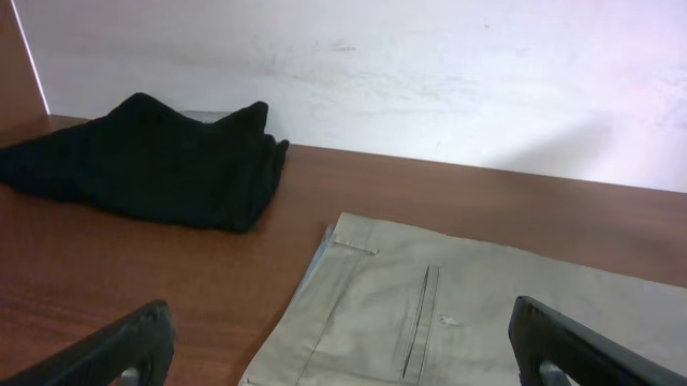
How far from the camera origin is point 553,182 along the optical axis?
0.612 m

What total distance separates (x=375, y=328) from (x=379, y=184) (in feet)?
0.879

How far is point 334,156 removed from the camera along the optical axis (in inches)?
23.92

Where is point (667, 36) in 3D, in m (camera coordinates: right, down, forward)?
(0.485, -0.237, 0.521)

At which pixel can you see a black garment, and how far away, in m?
(150,161), 0.460 m

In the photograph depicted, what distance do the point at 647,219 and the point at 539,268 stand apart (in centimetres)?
28.0

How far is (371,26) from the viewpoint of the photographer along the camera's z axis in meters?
0.536

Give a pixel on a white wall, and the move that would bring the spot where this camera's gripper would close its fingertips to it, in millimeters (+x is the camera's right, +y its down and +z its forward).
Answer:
[430,74], offset (141, -228, 470)

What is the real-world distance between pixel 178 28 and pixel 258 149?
0.818ft

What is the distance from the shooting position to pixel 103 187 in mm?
404

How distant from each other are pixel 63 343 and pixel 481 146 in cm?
61.2

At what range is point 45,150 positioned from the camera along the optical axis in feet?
1.464

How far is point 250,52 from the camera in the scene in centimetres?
56.6

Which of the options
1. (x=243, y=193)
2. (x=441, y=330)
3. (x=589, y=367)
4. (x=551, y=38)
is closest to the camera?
(x=589, y=367)

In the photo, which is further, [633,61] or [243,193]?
[633,61]

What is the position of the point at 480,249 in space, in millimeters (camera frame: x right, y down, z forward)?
(162, 66, 416)

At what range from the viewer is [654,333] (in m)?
0.330

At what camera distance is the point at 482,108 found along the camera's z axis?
587 mm

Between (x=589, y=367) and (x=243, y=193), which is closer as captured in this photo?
(x=589, y=367)
